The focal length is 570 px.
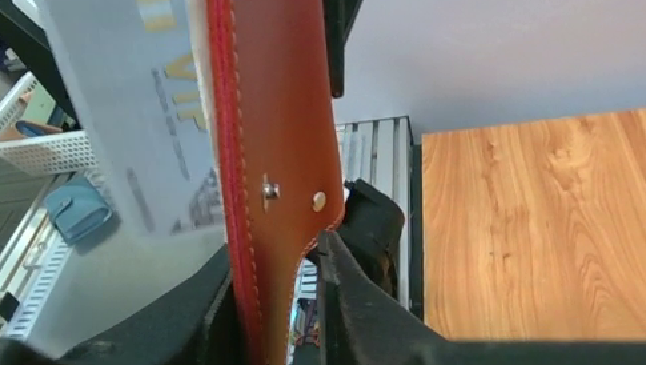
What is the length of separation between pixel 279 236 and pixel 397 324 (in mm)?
39

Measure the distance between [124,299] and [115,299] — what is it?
1.4cm

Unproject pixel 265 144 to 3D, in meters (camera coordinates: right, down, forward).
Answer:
(-0.011, -0.007, 0.111)

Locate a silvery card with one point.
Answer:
(131, 105)

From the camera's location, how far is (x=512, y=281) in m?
0.585

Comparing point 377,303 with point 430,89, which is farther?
point 430,89

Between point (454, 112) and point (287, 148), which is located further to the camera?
point (454, 112)

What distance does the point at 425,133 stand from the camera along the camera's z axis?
0.781 metres

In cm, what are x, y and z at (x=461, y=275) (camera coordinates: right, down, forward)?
(14.5, 9.7, 60.7)

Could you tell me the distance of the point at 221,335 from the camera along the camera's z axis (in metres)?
0.093

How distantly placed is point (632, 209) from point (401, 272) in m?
0.252

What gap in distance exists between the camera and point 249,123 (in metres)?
0.103

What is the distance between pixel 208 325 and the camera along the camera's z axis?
0.085m

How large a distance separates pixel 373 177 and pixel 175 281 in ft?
0.922

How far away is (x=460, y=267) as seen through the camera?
61.5 cm

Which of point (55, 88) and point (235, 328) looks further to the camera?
point (55, 88)

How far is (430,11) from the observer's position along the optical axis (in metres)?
0.698

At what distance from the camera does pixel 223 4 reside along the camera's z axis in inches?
3.58
